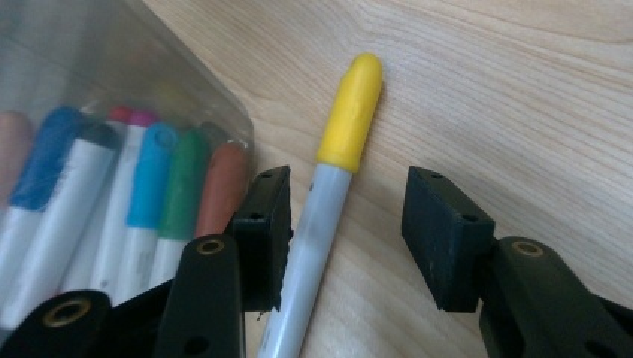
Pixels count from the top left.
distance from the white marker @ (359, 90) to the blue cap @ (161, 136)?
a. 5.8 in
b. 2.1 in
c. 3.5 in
c. 3.5 in
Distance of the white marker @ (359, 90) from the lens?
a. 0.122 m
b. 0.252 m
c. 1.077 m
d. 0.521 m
a. 0.122 m
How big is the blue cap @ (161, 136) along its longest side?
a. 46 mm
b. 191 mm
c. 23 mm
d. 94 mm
a. 46 mm
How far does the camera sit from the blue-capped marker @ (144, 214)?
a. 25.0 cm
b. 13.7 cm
b. 13.7 cm
